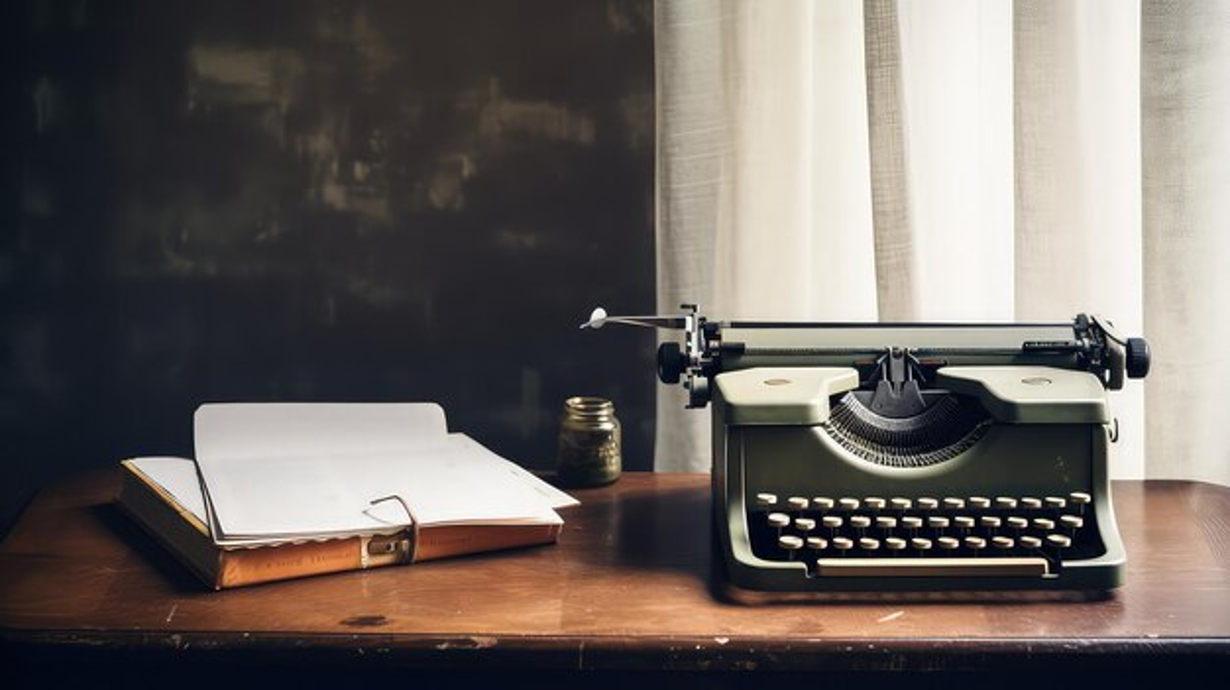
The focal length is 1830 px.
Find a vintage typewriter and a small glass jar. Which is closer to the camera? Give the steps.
Vintage typewriter: pixel (906, 451), depth ≈ 135.2 cm
Small glass jar: pixel (588, 443), depth ≈ 154.4 cm
Comparison: 135.2 < 154.4
Closer: vintage typewriter
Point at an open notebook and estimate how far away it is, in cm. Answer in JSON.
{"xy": [333, 494], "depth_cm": 137.1}
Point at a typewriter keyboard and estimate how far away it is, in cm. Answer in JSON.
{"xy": [926, 535], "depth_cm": 131.9}
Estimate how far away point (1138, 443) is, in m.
1.624
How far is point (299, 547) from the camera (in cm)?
127.4
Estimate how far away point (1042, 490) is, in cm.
130.5
